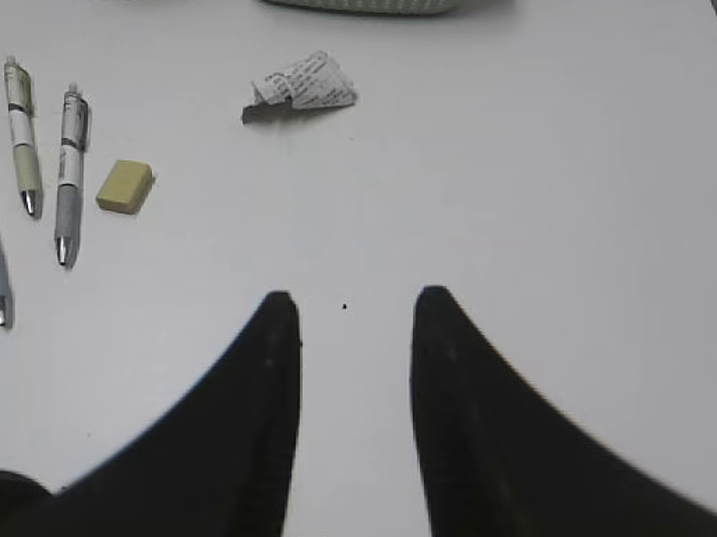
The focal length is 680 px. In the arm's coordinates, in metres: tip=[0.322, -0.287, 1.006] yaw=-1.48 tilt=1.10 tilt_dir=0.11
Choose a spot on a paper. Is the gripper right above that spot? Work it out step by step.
Paper: pixel (297, 85)
Going straight down, the gripper lands: below the image
Gap right in the image ≈ -0.039 m
Gap up in the image ≈ 0.272 m
Image right, in the arm's axes = (cos(yaw), sin(yaw)) = (cos(-1.48), sin(-1.48)) = (0.091, -0.996)
Image up, in the arm's axes = (-sin(yaw), cos(yaw)) = (0.996, 0.091)
Move = gap right × image right + gap up × image up = -0.039 × (0.091, -0.996) + 0.272 × (0.996, 0.091) = (0.267, 0.064) m
New position = tip + move = (0.322, -0.287) + (0.267, 0.064) = (0.589, -0.223) m
Distance to move = √(0.267² + 0.064²) = 0.275 m
Lined up (within 0.02 m)? 0.275 ≥ 0.02, so no
